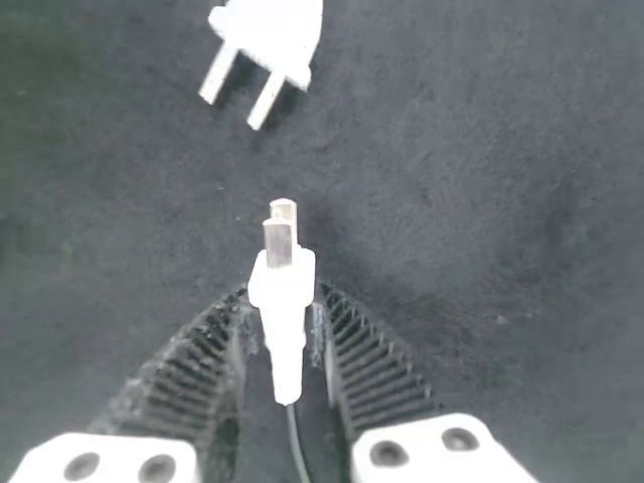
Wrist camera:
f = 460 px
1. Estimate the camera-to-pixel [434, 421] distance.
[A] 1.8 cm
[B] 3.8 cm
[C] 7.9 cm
[C]
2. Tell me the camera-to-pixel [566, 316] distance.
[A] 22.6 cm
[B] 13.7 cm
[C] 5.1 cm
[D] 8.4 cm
[B]
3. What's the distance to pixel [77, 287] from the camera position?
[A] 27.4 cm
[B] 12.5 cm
[B]
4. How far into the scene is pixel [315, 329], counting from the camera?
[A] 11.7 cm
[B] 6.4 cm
[A]
